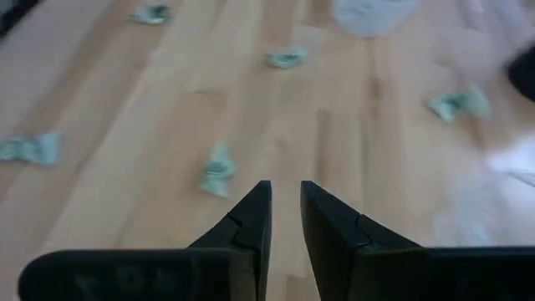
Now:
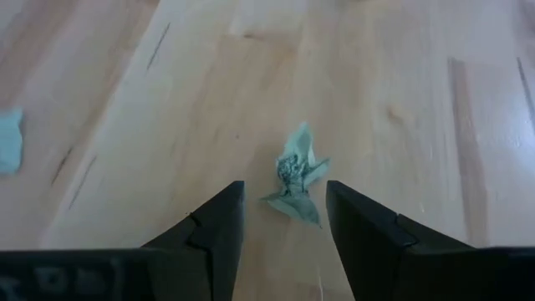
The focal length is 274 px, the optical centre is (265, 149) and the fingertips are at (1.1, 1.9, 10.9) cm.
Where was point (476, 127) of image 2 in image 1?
[329, 149]
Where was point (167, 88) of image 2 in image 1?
[146, 121]
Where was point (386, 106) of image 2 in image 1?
[277, 136]
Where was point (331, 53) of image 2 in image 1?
[249, 103]
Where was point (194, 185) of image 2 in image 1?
[154, 181]
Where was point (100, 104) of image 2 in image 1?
[105, 130]
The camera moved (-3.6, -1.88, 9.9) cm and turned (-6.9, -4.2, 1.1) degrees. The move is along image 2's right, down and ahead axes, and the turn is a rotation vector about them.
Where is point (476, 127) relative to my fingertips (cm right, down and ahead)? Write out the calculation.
Same point in image 1: (329, 149)
Lens distortion: small
Without the rotation = (329, 149) rotated by (6.9, 4.2, -1.1) degrees = (351, 114)
Parallax in x = 351 - 476 = -125 px
Pixels from centre = 351 - 265 = 86 px
Depth = (focal length × move right - pixels from centre × move ahead) / parallax = (274 × (-3.6) - 86 × 9.9) / (-125) = (-986.4 - 851.4) / (-125) = -1837.8 / (-125) = 14.7 cm
Right of the camera ≈ 11.5 cm
Down from the camera ≈ -1.2 cm
From the fingertips = (right, down, depth) - fingertips = (11.5, -1.2, 14.7) - (1.1, 1.9, 10.9) = (10.4, -3.1, 3.8) cm
Would the fingertips close on that exact spot? no
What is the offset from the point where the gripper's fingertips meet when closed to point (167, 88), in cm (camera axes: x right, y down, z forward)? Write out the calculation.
Same point in image 1: (146, 121)
Lens distortion: small
Without the rotation = (146, 121) rotated by (6.9, 4.2, -1.1) degrees = (166, 90)
Parallax in y = 90 - 88 = 2 px, too small to triangulate
Depth ≈ 14.1 cm
Right of the camera = (x - centre x) × depth / focal length = (167 - 265) × 14.1 / 274 = -5.0 cm
Down from the camera = (y - centre y) × depth / focal length = (88 - 149) × 14.1 / 274 = -3.1 cm
From the fingertips = (right, down, depth) - fingertips = (-5.0, -3.1, 14.1) - (1.1, 1.9, 10.9) = (-6.1, -5.0, 3.2) cm
Would the fingertips close on that exact spot? no
